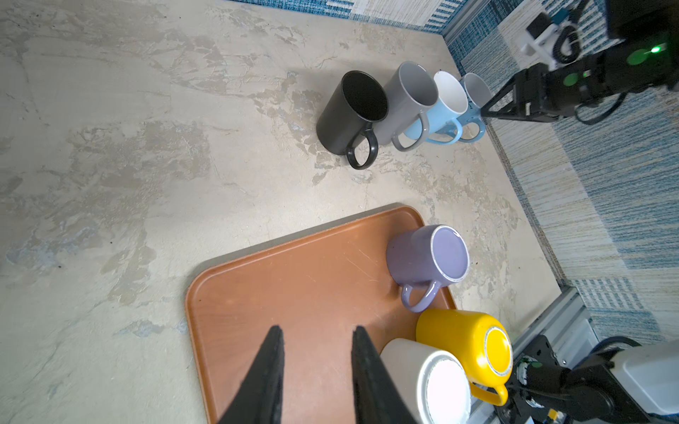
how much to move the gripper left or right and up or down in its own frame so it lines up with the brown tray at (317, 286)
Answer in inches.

left 0.4, down 6.1

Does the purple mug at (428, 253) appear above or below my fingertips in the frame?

above

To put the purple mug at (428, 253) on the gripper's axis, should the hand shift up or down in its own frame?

down

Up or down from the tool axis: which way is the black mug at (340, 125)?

up

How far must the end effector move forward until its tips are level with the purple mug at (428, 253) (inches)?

7.6

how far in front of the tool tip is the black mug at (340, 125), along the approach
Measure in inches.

12.0

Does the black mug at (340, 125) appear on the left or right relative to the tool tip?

right

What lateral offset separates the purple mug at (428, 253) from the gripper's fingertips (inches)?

right 5.5

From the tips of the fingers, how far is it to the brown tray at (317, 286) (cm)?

24.2

